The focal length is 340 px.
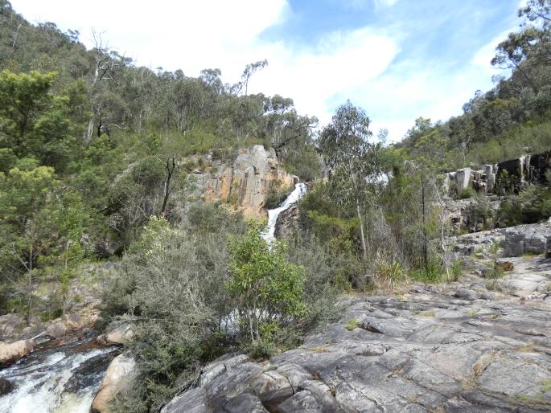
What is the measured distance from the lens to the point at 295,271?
7.18m

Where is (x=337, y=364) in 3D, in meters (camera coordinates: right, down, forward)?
(1.02, 2.61, 5.59)

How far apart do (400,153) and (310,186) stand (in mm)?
10022

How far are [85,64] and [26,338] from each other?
4411cm

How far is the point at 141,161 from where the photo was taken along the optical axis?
2494 cm

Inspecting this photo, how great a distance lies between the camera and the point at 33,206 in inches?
564

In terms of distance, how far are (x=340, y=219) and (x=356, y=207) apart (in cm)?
92

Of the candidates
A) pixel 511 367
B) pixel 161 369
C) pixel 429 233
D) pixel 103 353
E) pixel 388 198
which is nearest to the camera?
pixel 511 367

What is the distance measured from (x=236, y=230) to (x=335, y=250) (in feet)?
13.8

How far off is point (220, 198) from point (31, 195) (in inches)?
716

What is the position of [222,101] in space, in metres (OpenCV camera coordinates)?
(-7.53, -14.89, 48.00)

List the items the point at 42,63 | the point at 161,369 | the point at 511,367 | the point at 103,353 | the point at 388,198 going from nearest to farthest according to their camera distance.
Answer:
the point at 511,367, the point at 161,369, the point at 103,353, the point at 388,198, the point at 42,63

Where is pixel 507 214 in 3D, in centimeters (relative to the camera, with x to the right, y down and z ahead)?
(1278, 47, 1867)

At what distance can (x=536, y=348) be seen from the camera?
5.00 m

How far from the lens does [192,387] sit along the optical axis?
6.57 metres

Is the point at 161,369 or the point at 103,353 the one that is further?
the point at 103,353

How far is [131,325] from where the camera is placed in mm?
7973

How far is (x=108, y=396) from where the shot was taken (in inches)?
295

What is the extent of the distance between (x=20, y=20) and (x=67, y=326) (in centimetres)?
6320

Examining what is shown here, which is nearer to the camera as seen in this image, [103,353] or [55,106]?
[103,353]

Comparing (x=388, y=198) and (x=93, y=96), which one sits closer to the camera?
(x=388, y=198)

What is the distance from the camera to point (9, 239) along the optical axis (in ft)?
43.8

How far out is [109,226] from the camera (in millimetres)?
24062
